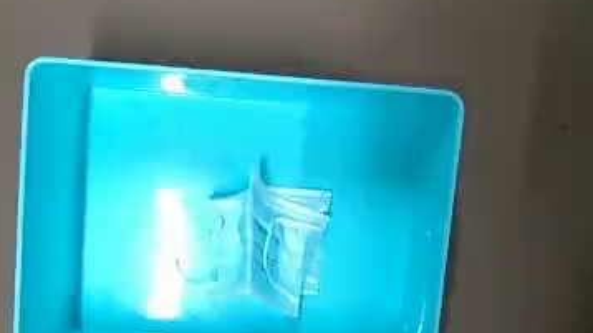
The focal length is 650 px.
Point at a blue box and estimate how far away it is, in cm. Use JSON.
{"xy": [126, 141], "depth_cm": 57.4}
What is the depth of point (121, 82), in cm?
53.4
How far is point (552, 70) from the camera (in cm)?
56.2
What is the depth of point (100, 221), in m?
0.582
